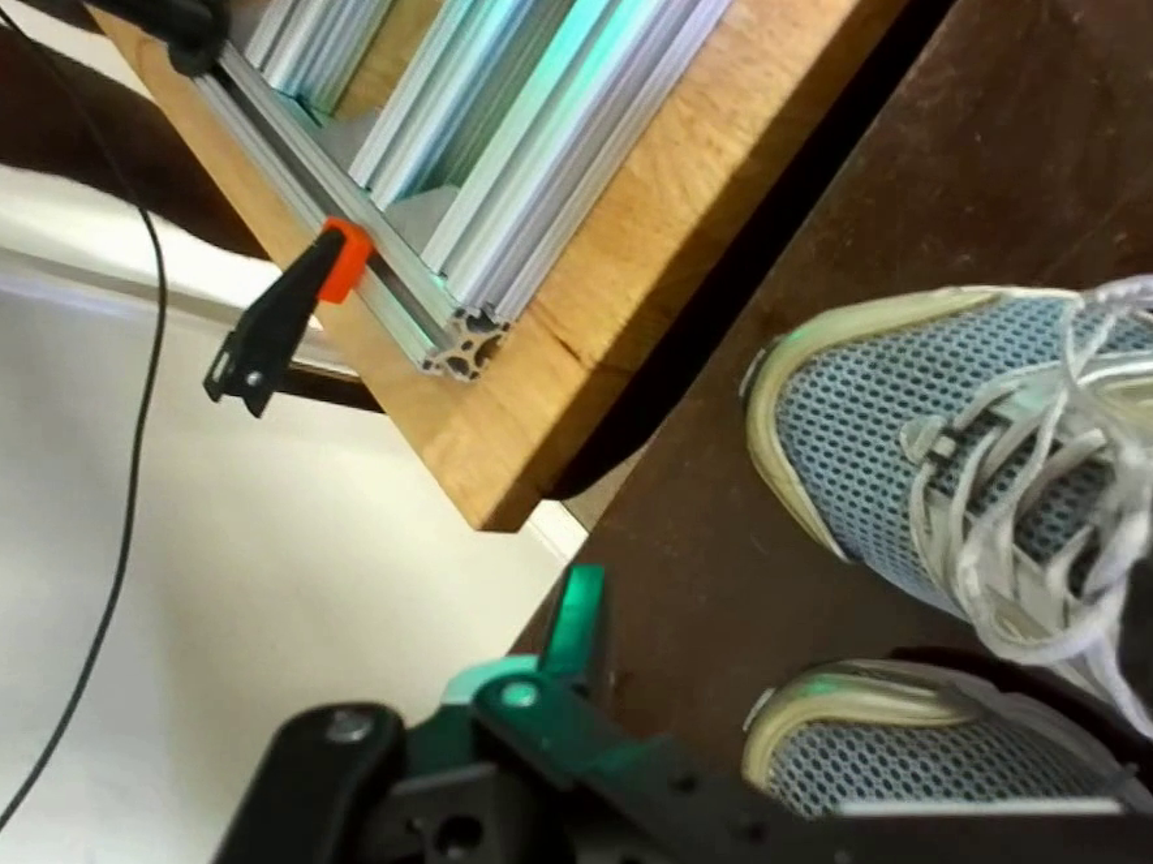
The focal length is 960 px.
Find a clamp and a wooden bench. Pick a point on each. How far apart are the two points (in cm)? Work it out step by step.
Clamp: pixel (278, 313), depth ≈ 45.1 cm
Wooden bench: pixel (662, 209), depth ≈ 41.6 cm
Offset across the image ≈ 18.7 cm
Depth offset = 45.1 − 41.6 = 3.5 cm
Distance = √(offset across the image² + depth offset²) = √(18.7² + 3.5²) = 19.0 cm
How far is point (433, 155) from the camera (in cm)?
44.8
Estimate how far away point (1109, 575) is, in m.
0.191
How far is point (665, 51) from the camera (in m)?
0.401
